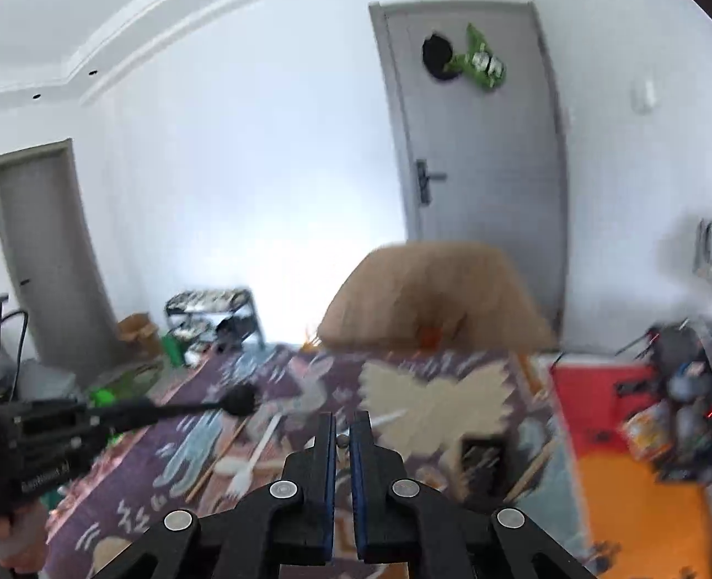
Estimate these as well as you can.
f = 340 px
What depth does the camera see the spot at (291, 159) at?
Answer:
178.6 centimetres
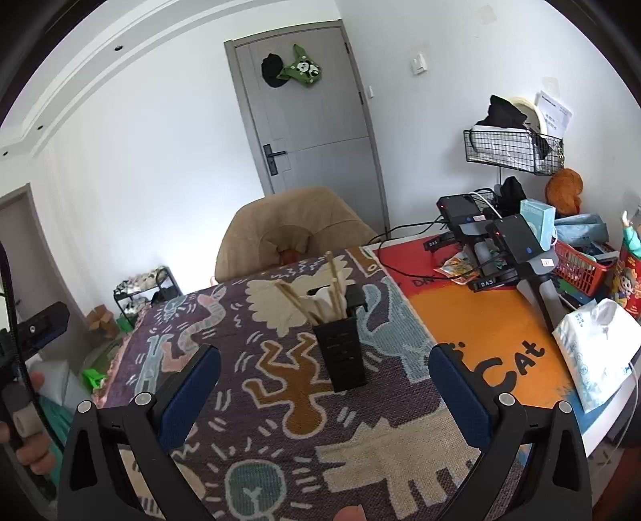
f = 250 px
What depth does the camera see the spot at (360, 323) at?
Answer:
40.9 centimetres
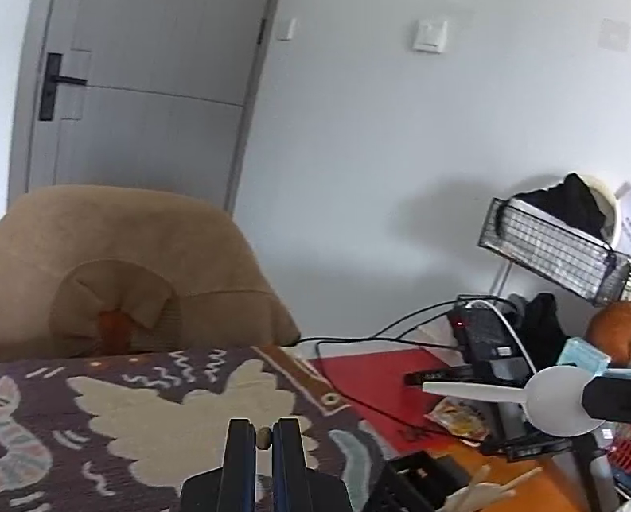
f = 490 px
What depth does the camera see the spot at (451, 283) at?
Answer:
109.5 centimetres
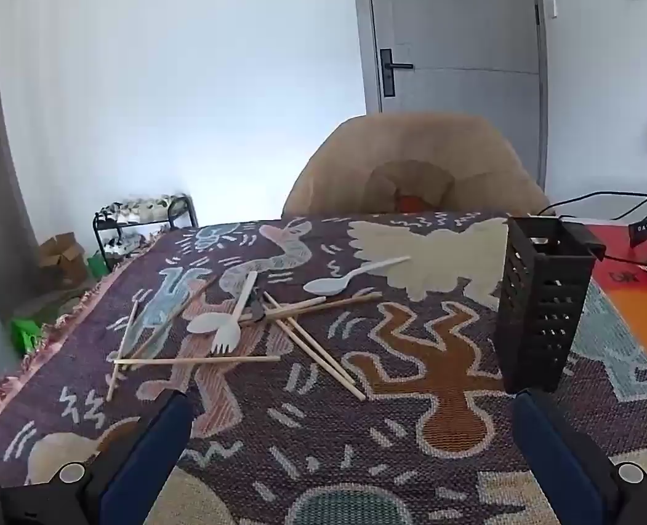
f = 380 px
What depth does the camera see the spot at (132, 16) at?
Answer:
160.1 centimetres
